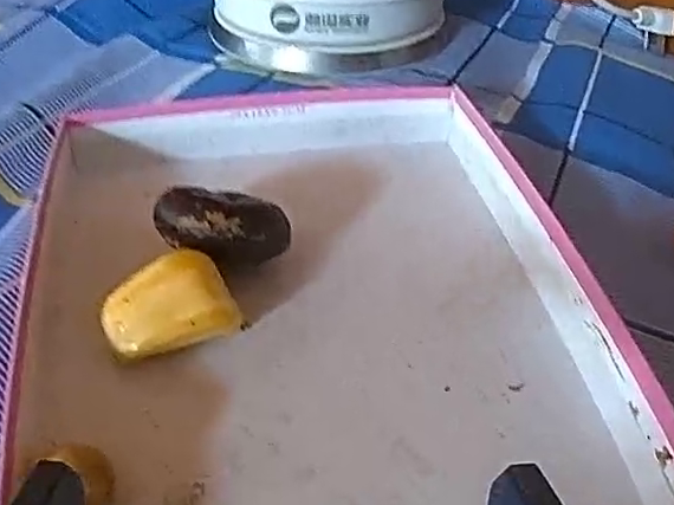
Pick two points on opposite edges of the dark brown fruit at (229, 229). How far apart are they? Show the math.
Actual size ≈ 4.8 cm
Edge pixels: (154, 222), (289, 236)
Apparent size = √((289 − 154)² + (236 − 222)²) = 136 px
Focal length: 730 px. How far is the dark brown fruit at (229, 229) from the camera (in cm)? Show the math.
Distance = focal length × actual size ÷ apparent size = 730 × 4.8 ÷ 136 = 25.8 cm
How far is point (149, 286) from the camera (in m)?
0.228
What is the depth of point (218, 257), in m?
0.252
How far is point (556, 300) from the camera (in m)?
0.254
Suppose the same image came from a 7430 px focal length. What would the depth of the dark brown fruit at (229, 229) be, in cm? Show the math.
Distance = focal length × actual size ÷ apparent size = 7430 × 4.8 ÷ 136 = 262.2 cm
